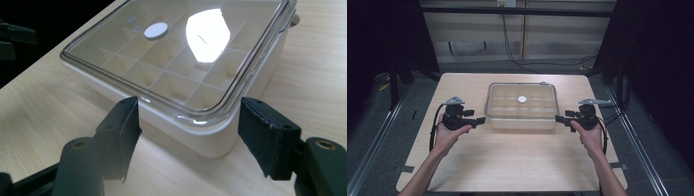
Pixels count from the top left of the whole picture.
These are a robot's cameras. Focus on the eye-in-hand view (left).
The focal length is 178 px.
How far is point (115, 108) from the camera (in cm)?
8.7
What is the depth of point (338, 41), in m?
0.24
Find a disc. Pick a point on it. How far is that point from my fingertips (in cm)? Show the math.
Where the fingertips would meet: at (186, 111), depth ≈ 11.2 cm
Disc: at (156, 29), depth ≈ 24.3 cm
Ahead = object depth - fingertip depth = 24.3 - 11.2 = 13.1 cm
Right of the fingertips ≈ -3.1 cm
Down from the fingertips ≈ -10.3 cm
Total distance = √(ahead² + right² + down²) = √(13.1² + (-3.1)² + (-10.3)²) = 17.0 cm
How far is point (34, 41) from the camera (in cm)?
30.3
